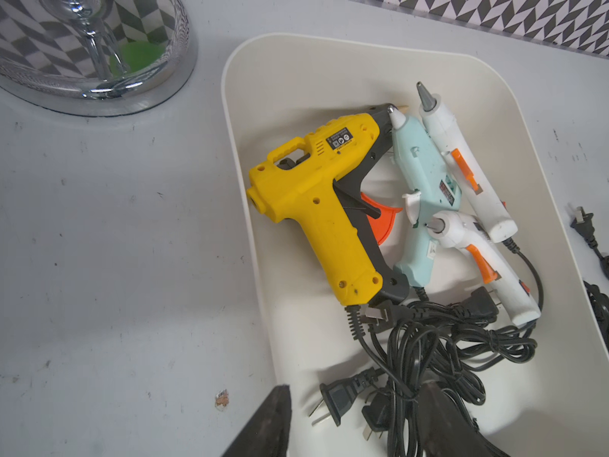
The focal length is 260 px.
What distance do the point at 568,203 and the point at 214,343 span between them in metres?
0.484

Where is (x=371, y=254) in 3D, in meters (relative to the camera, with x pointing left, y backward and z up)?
(-0.052, -0.189, -0.019)

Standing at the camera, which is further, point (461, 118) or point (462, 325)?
point (461, 118)

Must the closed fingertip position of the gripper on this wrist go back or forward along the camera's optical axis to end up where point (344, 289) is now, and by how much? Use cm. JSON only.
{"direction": "forward", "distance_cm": 7.7}

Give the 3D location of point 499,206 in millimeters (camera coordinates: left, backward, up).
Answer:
(-176, -213, 19)

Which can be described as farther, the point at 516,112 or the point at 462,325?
the point at 516,112

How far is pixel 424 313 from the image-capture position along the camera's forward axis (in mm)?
200

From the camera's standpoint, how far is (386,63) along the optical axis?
0.702 feet

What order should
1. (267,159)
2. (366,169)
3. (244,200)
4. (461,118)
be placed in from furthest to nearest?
(461,118)
(366,169)
(267,159)
(244,200)

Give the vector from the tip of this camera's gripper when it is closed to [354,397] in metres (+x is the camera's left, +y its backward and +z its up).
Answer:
(-0.029, -0.098, -0.069)

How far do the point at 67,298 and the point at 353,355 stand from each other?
207 millimetres

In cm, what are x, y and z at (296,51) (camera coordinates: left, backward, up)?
(0.4, -19.0, 12.0)

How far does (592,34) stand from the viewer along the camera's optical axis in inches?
17.85

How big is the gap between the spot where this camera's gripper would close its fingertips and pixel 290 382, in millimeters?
120

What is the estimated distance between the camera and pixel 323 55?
19.9 centimetres

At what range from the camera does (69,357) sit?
0.178 metres

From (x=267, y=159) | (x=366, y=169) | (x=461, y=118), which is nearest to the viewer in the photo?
(x=267, y=159)

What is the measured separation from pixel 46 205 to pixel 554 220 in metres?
0.405

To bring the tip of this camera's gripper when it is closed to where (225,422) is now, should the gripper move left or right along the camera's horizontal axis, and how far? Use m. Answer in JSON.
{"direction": "left", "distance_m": 0.065}

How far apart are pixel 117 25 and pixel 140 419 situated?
10.77 inches

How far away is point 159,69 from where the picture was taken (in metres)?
0.224

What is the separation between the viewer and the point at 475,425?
210mm

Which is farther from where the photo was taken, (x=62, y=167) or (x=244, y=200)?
(x=62, y=167)

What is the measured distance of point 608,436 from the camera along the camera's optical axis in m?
0.174

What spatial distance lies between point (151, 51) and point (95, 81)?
0.159ft

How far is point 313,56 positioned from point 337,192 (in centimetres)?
9.8

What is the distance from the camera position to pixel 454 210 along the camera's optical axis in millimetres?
218
